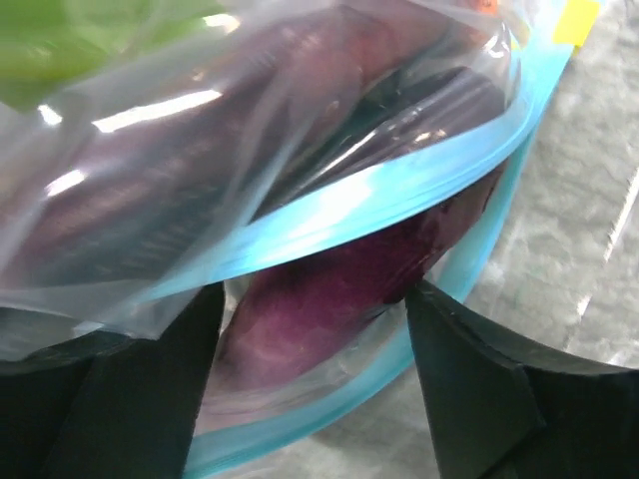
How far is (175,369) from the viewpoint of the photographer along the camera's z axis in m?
0.105

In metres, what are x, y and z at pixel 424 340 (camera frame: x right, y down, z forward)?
(0.031, 0.033, 0.124)

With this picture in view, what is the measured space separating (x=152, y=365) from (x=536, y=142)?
0.520 feet

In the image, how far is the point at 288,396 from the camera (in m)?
0.153

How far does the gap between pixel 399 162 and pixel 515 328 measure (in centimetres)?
9.6

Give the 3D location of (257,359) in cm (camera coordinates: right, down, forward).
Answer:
(-2.3, 4.0, 12.7)

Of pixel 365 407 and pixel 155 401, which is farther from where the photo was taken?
pixel 365 407

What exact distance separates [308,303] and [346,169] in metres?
0.043

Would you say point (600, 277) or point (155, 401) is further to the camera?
point (600, 277)

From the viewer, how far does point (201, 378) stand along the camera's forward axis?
125 mm

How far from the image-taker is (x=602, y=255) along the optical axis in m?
0.154

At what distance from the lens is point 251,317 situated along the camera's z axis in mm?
127

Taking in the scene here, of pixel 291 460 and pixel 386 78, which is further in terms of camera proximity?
pixel 291 460

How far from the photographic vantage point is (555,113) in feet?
0.520

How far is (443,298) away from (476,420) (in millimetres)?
42

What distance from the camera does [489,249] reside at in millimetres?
158

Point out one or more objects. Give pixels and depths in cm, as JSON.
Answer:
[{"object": "dark purple aubergine", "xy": [319, 299], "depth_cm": 11.8}]

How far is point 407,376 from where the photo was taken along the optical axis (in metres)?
0.158
